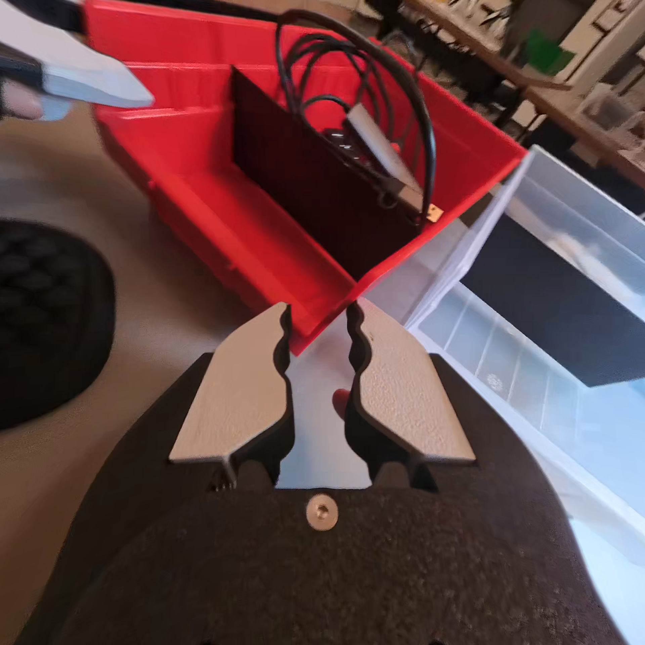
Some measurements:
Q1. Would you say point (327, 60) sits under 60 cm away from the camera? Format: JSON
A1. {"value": true}

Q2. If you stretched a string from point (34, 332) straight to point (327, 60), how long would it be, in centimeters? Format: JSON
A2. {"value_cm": 32.1}

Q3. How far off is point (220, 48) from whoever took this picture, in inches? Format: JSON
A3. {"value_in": 7.6}

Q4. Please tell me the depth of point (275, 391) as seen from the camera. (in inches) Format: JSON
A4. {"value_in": 3.1}

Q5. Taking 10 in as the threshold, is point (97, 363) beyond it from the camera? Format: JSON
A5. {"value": false}

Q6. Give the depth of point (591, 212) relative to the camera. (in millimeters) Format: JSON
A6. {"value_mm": 294}

